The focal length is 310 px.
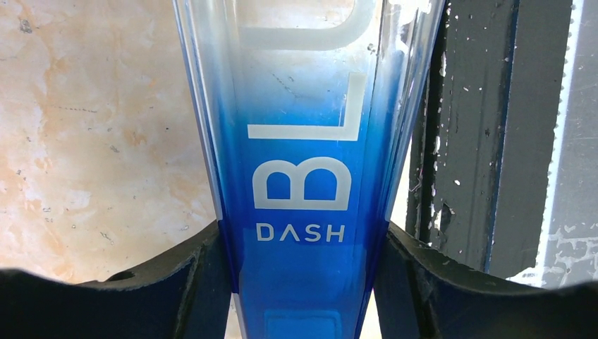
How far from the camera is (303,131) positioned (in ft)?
0.256

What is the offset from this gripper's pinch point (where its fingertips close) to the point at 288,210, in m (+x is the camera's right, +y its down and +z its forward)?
(-0.005, -0.007, -0.056)

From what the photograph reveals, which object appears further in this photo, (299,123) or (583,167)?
(583,167)

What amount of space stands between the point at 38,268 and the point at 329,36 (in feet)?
0.822

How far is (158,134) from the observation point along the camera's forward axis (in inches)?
8.16

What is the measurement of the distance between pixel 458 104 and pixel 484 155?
0.171 ft

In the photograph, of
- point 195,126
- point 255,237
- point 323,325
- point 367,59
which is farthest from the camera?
point 195,126

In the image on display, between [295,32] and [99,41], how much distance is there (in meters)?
0.187

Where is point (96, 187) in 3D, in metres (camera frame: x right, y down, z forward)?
(-0.141, 0.012, 0.204)

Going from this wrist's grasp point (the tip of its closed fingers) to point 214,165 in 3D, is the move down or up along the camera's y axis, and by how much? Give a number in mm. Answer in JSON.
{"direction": "up", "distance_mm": 20}

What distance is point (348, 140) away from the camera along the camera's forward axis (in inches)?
3.14

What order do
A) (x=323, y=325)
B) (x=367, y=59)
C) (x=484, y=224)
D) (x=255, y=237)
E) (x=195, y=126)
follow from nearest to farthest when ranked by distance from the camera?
(x=367, y=59), (x=255, y=237), (x=323, y=325), (x=195, y=126), (x=484, y=224)

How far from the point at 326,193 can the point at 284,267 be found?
0.034m

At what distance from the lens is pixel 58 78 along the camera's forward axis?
0.190m

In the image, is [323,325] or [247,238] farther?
[323,325]

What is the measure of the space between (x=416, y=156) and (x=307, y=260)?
7.13 inches

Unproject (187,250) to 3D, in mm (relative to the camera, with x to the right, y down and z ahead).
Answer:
(-34, 23, 88)

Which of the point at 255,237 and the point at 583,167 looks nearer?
the point at 255,237

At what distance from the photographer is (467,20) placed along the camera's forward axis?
24.0cm

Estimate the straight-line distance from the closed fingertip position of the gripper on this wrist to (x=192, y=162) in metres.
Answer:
0.105

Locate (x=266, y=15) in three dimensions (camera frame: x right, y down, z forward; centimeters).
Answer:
(-0.8, -3.2, 6.4)

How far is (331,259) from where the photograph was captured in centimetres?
10.5

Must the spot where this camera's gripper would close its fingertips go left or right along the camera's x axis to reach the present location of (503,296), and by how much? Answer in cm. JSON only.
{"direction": "right", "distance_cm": 3.0}

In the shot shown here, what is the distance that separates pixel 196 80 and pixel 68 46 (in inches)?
7.01

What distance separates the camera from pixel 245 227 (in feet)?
0.320

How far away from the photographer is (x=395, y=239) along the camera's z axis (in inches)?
3.82

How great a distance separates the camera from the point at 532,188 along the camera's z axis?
0.275 metres
